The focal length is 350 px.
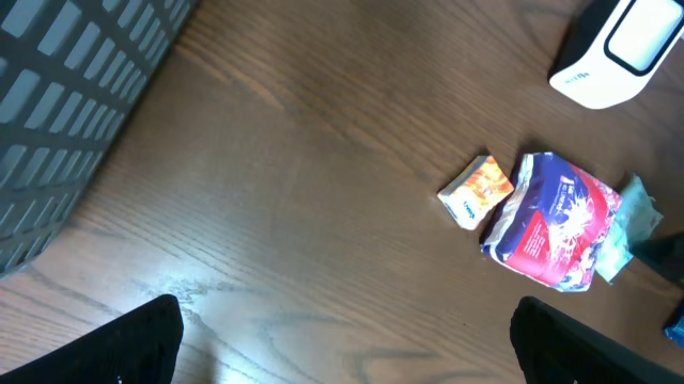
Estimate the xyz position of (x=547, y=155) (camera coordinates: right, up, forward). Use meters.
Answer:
(0.229, 0.042, 0.389)

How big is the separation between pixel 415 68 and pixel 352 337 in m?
0.315

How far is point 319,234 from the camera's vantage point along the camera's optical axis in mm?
378

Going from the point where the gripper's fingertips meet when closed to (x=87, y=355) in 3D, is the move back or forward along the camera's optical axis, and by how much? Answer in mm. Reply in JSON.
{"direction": "back", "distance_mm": 32}

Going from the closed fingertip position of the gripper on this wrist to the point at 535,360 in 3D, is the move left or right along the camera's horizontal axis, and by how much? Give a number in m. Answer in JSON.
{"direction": "right", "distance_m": 0.047}

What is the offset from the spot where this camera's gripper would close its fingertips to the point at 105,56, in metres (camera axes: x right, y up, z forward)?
(-0.160, 0.126, 0.136)

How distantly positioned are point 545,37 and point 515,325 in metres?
0.463

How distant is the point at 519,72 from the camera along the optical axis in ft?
1.405

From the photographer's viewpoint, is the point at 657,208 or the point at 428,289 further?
the point at 657,208

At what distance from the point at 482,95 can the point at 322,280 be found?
289mm

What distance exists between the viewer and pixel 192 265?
1.147 ft

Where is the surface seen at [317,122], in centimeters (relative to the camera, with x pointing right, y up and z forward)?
(-2.9, 7.6, 37.4)

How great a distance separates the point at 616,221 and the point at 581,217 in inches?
3.56

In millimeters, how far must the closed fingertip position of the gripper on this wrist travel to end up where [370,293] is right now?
311

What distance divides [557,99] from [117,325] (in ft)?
1.677

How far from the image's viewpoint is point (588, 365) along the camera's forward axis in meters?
0.066

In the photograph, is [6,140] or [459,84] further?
[459,84]

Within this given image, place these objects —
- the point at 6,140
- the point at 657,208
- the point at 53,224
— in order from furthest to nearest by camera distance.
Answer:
the point at 657,208, the point at 53,224, the point at 6,140

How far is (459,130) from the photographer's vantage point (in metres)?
0.412

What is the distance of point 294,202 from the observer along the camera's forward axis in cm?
37.1

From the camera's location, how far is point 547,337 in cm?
7.8

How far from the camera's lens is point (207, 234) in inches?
13.86

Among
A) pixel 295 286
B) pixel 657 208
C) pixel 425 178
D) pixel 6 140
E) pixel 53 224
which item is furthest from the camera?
pixel 657 208

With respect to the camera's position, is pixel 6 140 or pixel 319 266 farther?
pixel 319 266

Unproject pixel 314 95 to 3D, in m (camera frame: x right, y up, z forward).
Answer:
(-0.032, 0.105, 0.373)

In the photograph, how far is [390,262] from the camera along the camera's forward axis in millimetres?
398

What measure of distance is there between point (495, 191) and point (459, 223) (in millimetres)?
53
